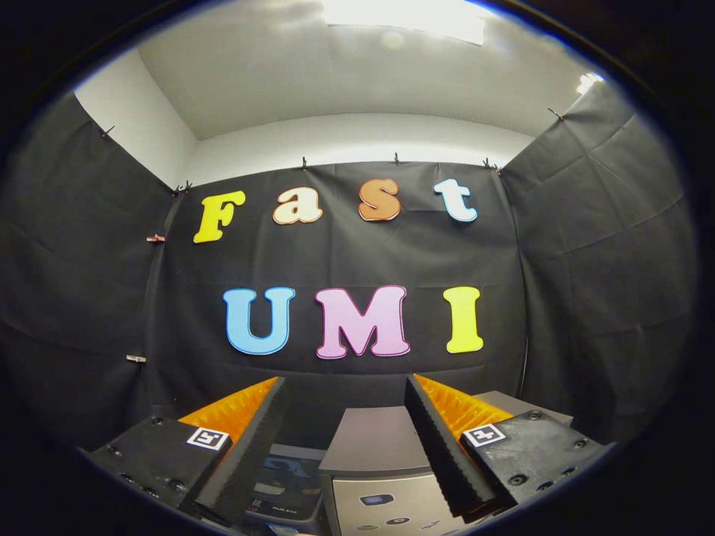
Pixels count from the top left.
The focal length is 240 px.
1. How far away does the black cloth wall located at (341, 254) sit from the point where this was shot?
It's about 102.1 cm away.
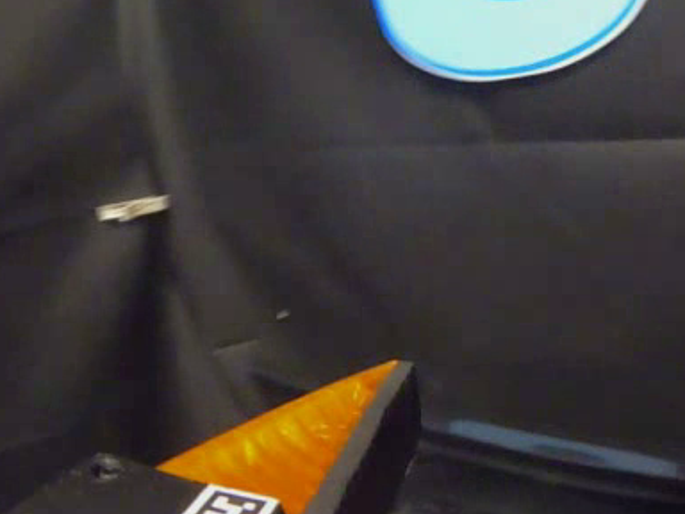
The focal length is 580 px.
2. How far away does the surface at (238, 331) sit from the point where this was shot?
It's about 93.8 cm away.
